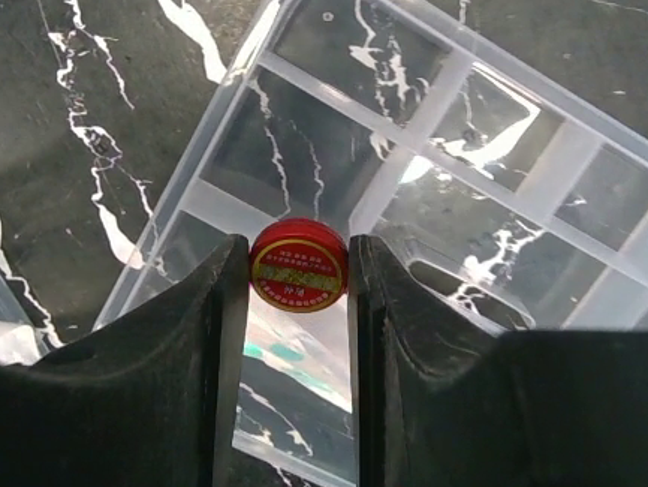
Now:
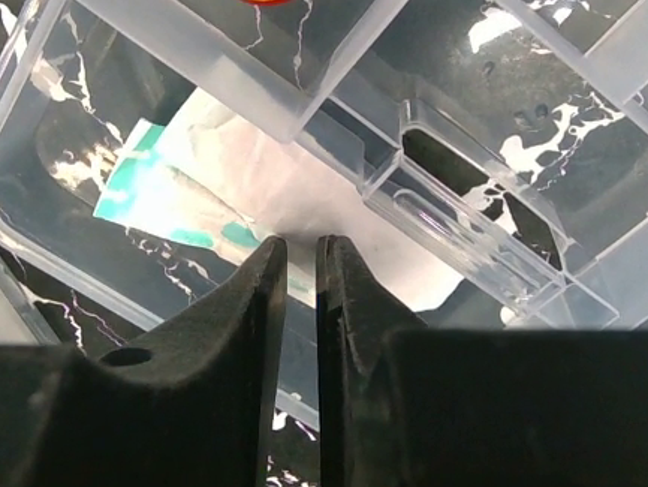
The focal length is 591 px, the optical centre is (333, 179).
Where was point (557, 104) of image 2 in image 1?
[495, 230]
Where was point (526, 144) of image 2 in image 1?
[480, 260]
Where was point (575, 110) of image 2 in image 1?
[509, 233]
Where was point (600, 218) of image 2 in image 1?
[541, 306]
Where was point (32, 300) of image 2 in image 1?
hidden
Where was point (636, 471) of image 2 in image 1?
on the gripper
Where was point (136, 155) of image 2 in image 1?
hidden
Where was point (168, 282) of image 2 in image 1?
hidden
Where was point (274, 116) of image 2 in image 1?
hidden
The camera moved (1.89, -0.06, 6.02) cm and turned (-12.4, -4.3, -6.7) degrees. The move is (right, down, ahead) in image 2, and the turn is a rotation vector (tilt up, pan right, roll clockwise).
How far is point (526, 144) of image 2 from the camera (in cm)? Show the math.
In image 1: (480, 260)
Lens distortion: small
With the camera's turn undone = (480, 260) rotated by (12.4, 4.3, 6.7) degrees = (523, 152)
Parallax in y = 152 - 144 = 8 px, too small to triangulate
Depth by eye ≈ 14.6 cm
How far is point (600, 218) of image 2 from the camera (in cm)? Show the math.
In image 1: (541, 306)
Lens distortion: small
With the camera's turn undone = (541, 306) rotated by (12.4, 4.3, 6.7) degrees = (577, 204)
Parallax in x = 577 - 600 = -23 px
Pixels from centre = 577 - 333 = 244 px
Depth = (focal length · move right - pixels from centre · move ahead) / parallax = (591 · 1.89 - 244 · 6.02) / (-23) = (1116.99 - 1468.88) / (-23) = -351.89 / (-23) = 15.3 cm
